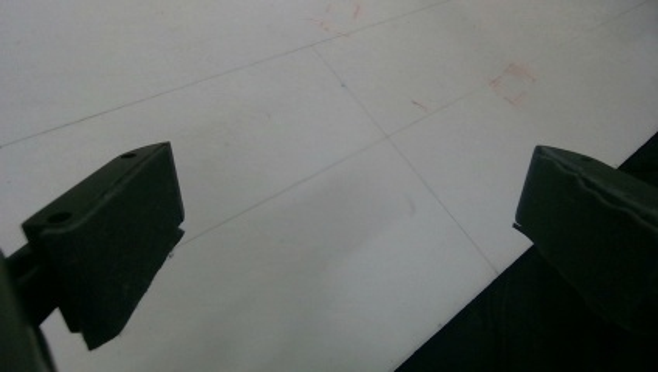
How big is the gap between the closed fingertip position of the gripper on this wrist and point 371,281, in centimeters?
9.2

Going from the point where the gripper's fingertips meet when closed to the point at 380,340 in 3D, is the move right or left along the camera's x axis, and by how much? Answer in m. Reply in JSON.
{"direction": "right", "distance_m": 0.021}

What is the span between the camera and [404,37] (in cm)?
27.4

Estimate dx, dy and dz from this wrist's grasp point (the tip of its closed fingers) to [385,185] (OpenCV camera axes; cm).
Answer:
(3.0, 0.4, 10.0)

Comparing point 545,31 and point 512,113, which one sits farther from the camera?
point 545,31

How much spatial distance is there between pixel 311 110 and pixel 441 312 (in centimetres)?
14.4

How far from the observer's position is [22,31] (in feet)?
0.669

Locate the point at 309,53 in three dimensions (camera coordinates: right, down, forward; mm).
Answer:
(-14, -97, 245)

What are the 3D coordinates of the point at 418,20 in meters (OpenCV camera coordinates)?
(0.077, -0.143, 0.288)

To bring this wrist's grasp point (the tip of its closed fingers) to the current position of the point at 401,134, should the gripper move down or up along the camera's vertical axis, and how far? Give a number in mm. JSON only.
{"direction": "up", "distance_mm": 31}

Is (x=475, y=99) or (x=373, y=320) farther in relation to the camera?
(x=475, y=99)

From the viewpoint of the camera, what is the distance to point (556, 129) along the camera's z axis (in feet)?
0.862

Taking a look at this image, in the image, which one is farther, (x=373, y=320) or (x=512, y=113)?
(x=512, y=113)

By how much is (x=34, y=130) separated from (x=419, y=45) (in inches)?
10.38

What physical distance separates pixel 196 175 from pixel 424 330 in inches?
5.79

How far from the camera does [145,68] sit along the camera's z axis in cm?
21.0

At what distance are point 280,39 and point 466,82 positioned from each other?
148 millimetres

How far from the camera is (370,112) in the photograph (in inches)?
9.12

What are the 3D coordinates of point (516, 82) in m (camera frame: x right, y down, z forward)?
(0.155, -0.086, 0.278)

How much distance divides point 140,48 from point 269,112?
94 mm

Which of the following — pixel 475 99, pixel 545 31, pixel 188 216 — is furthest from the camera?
pixel 545 31

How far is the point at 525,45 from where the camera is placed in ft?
0.998

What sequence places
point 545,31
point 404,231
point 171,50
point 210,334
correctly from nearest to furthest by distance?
point 210,334, point 404,231, point 171,50, point 545,31

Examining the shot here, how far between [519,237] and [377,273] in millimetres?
99

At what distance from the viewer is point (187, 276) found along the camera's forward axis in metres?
0.162

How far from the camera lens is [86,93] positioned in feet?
0.637

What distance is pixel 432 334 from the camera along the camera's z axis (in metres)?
0.174
